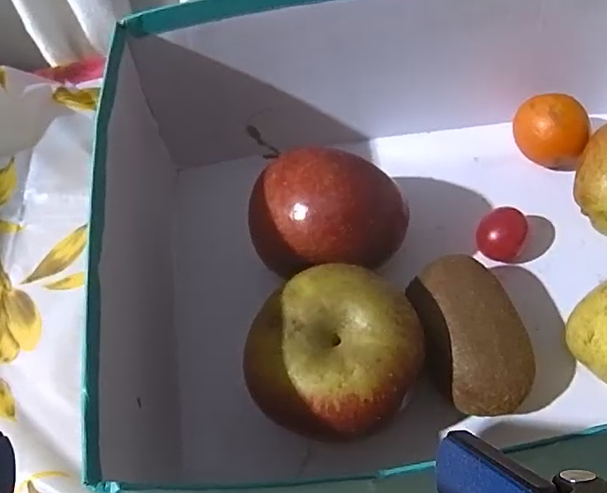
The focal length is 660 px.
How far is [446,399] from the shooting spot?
10.67 inches

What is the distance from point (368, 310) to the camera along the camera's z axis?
0.787 feet

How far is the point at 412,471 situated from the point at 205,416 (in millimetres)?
144

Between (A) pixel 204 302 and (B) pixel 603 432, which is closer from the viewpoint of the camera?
(B) pixel 603 432

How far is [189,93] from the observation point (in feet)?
1.033

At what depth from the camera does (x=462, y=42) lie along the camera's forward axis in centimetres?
30.7

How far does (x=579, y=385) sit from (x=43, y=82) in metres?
0.335

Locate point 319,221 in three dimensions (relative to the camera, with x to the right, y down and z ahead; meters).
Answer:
(0.007, -0.010, 0.263)

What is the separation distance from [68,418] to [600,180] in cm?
27.1

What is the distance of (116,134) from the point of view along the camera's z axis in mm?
255

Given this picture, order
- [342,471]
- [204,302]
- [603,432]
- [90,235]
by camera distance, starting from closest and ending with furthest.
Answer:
[603,432] → [90,235] → [342,471] → [204,302]

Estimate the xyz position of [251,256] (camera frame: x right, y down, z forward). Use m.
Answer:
(-0.025, 0.005, 0.326)

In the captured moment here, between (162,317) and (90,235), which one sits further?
(162,317)

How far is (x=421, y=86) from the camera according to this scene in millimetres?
329

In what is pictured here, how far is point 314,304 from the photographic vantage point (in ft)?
0.797

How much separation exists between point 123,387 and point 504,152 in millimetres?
238

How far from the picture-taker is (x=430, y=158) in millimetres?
348

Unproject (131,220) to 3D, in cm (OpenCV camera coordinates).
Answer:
(-6.8, -1.1, 25.8)

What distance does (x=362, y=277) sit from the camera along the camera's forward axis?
9.80 inches

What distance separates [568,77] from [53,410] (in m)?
0.314

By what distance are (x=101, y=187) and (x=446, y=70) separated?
18.6 centimetres

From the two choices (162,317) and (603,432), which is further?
(162,317)

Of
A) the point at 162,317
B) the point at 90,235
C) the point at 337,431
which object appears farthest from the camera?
the point at 162,317
